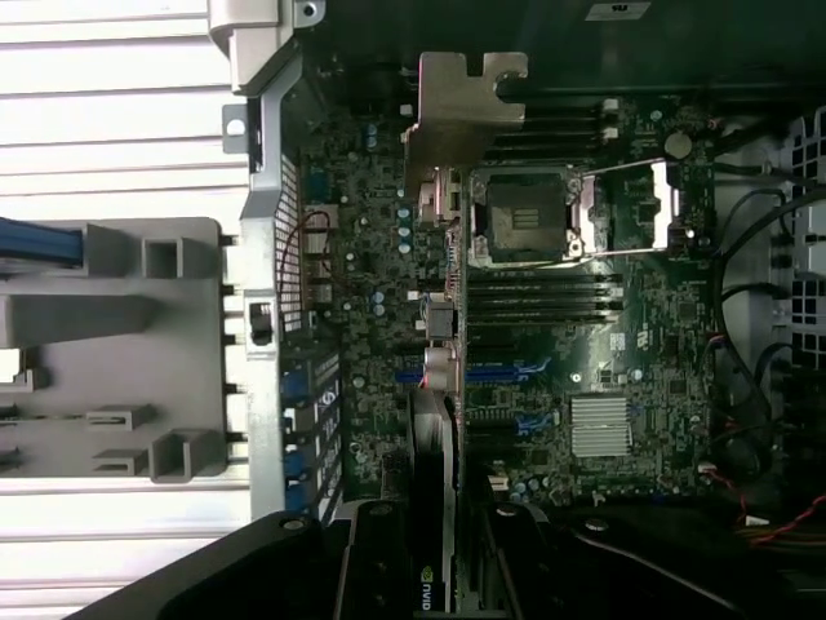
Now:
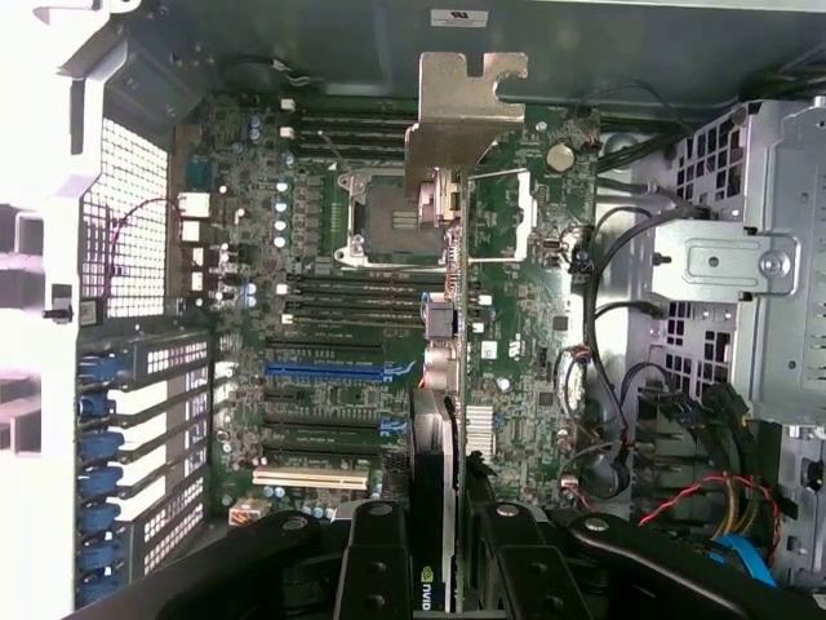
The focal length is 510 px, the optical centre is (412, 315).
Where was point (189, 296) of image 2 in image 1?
[319, 309]
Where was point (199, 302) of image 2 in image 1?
[327, 314]
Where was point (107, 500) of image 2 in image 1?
hidden
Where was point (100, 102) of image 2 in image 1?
[277, 118]
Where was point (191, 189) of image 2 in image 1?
[311, 201]
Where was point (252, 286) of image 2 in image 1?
[379, 294]
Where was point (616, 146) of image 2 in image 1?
[727, 130]
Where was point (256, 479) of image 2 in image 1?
hidden
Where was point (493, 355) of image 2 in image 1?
[622, 347]
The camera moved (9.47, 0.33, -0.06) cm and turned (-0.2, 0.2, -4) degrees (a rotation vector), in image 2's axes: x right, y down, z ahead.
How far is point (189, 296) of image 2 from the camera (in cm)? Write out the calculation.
Match in image 1: (319, 309)
Lens distortion: small
With the camera's turn undone = (319, 309) rotated by (0.2, -0.2, 4) degrees = (318, 301)
Shift in x = 318 - 189 = 129 px
Pixels from centre = 318 - 412 = -94 px
Depth = (focal length * move right - pixels from centre * move ahead) / shift = (510 * 9.47 - (-94) * (-0.06)) / 129 = (4829.7 - 5.64) / 129 = 4824.06 / 129 = 37.4 cm
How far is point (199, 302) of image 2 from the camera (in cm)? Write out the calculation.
Match in image 1: (327, 314)
Lens distortion: small
With the camera's turn undone = (327, 314) rotated by (0.2, -0.2, 4) degrees = (326, 306)
Shift in x = 326 - 199 = 127 px
Pixels from centre = 326 - 412 = -86 px
Depth = (focal length * move right - pixels from centre * move ahead) / shift = (510 * 9.47 - (-86) * (-0.06)) / 127 = (4829.7 - 5.16) / 127 = 4824.54 / 127 = 38.0 cm
